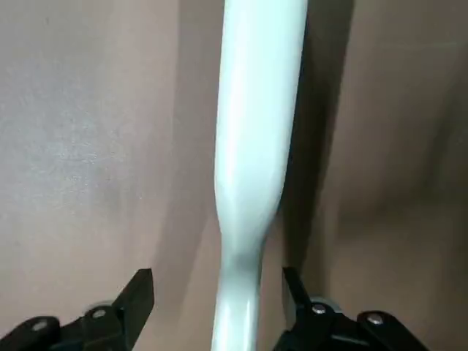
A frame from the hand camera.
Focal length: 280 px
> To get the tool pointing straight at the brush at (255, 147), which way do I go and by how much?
Right by 19 millimeters, up by 70 millimeters.
